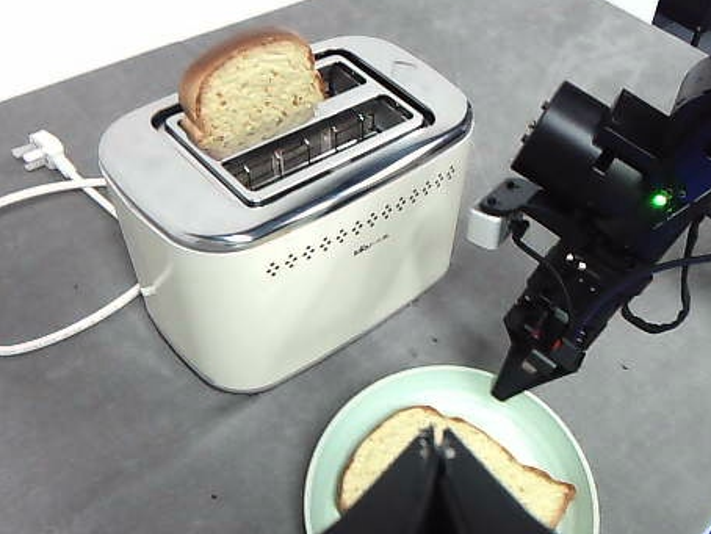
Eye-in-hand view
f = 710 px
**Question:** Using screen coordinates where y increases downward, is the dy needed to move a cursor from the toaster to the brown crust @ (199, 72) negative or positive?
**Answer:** negative

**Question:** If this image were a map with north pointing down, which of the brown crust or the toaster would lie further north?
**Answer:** the toaster

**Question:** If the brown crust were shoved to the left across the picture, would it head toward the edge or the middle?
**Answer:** the edge

